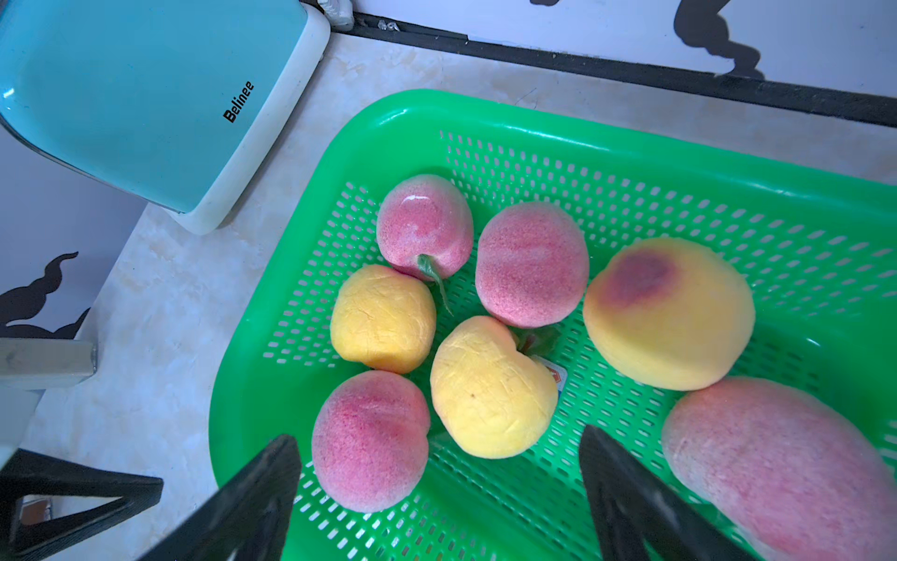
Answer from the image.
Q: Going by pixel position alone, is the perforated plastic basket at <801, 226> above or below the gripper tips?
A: The perforated plastic basket at <801, 226> appears above the gripper tips in the photo.
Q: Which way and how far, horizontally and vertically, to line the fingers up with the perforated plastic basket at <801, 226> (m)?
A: Just 0.162 meters to the right and 0.042 meters up.
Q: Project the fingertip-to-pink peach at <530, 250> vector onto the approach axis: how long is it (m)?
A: It's 0.105 meters.
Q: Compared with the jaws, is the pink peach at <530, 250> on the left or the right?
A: Right, that's it.
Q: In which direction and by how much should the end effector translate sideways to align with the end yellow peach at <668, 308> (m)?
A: Close to 0.112 meters to the right.
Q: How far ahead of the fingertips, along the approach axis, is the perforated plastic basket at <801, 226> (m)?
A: Roughly 0.074 meters.
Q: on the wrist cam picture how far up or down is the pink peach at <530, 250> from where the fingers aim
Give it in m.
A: Estimate: 0.018 meters up.
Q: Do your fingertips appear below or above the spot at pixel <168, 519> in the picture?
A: In the picture, the fingertips are above the spot at pixel <168, 519>.
